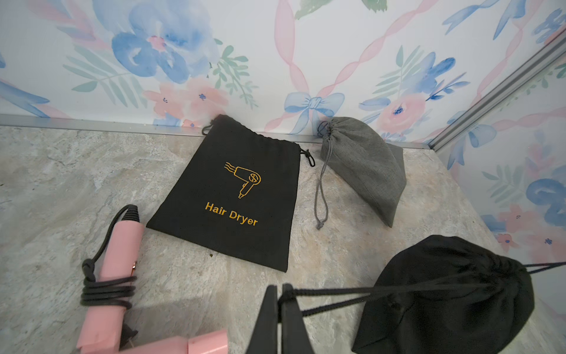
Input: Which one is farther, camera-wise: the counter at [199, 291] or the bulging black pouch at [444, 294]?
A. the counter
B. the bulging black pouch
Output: A
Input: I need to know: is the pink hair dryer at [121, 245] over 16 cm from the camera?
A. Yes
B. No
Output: A
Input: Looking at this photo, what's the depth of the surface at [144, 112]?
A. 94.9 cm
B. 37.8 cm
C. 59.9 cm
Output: B
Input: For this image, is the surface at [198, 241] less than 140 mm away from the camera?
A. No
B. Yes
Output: A
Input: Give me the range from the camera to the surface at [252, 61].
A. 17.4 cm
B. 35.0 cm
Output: B
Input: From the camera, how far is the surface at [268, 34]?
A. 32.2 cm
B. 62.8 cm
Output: A
